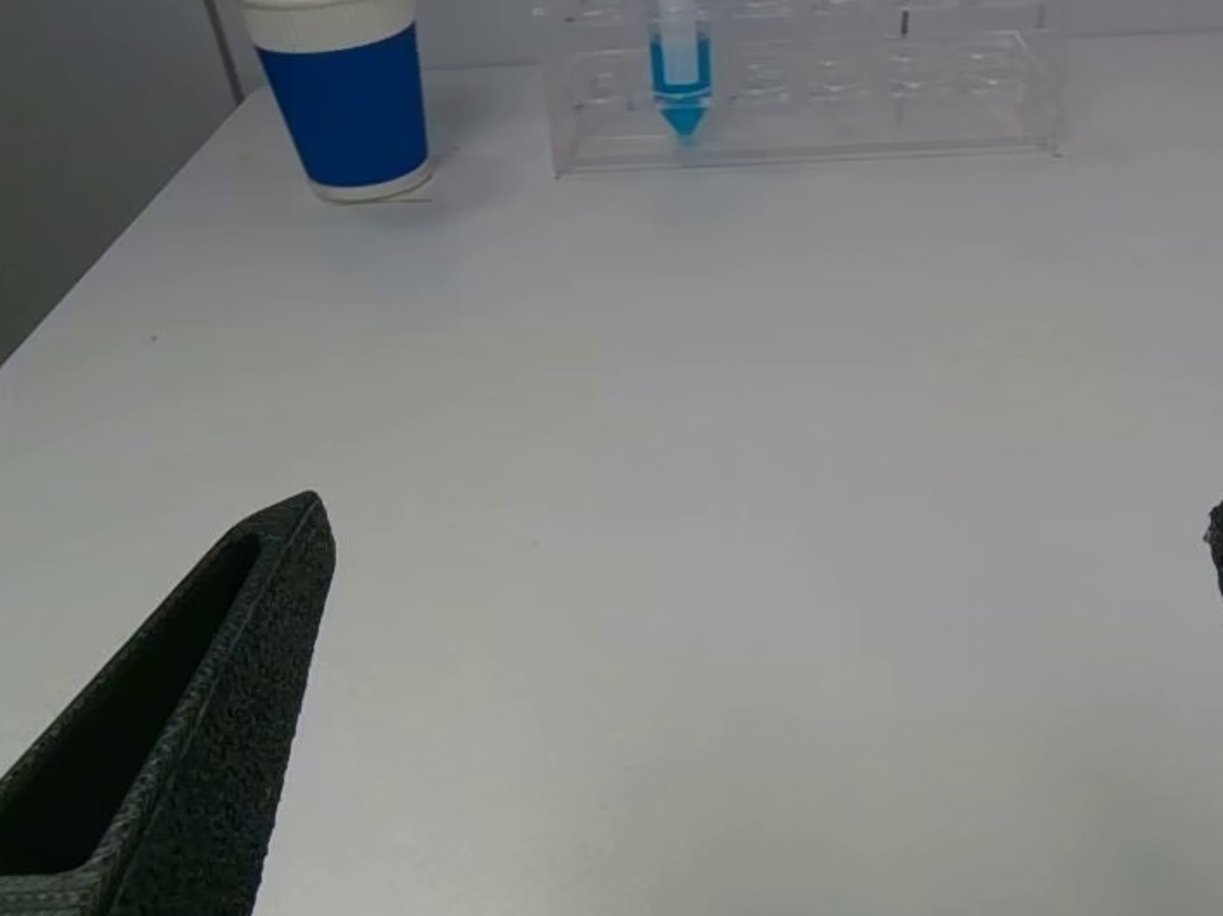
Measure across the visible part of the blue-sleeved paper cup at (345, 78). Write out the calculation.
Actual size ≈ 6.4 cm
Edge pixels: (274, 95), (418, 61)
Size in pixels = sqrt((418 - 274)^2 + (95 - 61)^2) = 148 px
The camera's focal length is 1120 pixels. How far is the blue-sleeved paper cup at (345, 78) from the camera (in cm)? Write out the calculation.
Depth = focal length * actual size / size in pixels = 1120 * 6.4 / 148 = 48.4 cm
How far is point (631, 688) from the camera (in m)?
0.285
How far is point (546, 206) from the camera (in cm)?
50.8
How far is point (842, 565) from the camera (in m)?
0.314
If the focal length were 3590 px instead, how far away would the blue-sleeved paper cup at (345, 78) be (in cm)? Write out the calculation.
Depth = focal length * actual size / size in pixels = 3590 * 6.4 / 148 = 155.2 cm
